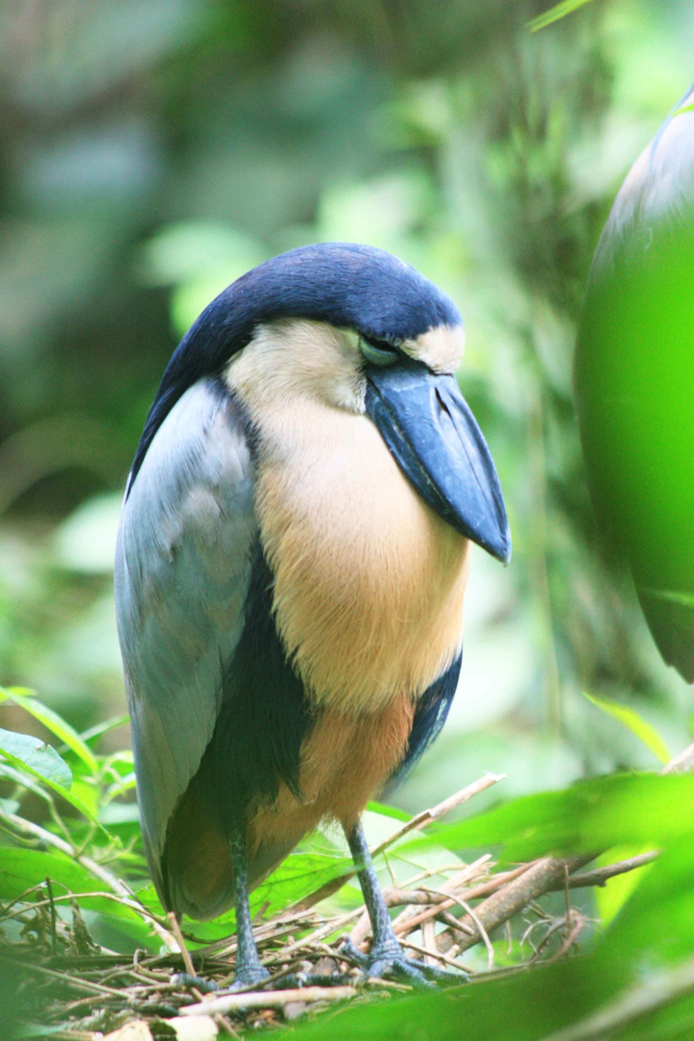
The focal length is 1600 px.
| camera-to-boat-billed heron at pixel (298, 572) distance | 757 millimeters. |
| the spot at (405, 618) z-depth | 767 millimeters. |
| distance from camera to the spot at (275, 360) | 777 millimeters. |
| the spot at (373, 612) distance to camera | 759 millimeters. |
